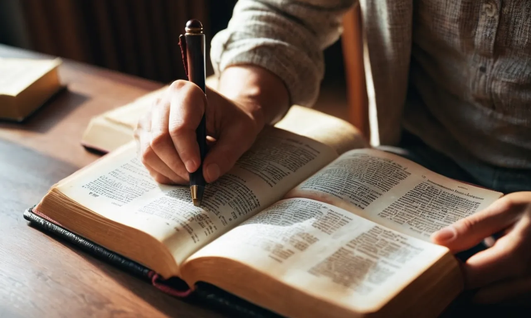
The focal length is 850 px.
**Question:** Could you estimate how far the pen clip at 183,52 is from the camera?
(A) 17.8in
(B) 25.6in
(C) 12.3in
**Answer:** B

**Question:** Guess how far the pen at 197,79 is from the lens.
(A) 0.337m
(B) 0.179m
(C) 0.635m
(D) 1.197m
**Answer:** C

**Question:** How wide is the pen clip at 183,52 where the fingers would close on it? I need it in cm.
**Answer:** 0.4cm

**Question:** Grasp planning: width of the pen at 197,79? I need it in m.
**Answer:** 0.013m

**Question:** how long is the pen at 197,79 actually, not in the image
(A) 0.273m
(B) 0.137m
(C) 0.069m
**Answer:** B

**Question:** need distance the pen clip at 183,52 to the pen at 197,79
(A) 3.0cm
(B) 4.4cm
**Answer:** A

